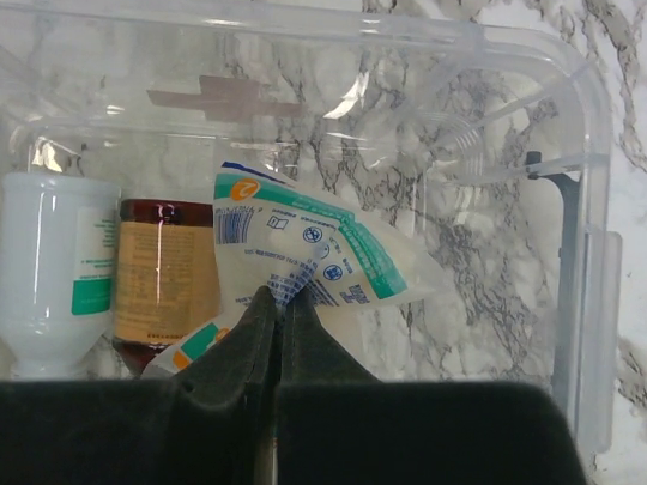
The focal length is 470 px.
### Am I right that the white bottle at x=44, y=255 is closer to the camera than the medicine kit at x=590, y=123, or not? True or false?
False

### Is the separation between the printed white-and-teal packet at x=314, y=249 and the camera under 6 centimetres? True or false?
False

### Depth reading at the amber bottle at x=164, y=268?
Approx. 18.8 centimetres

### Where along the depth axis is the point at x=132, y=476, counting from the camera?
Approx. 3.1 centimetres

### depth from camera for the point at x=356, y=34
Approx. 11.8 centimetres

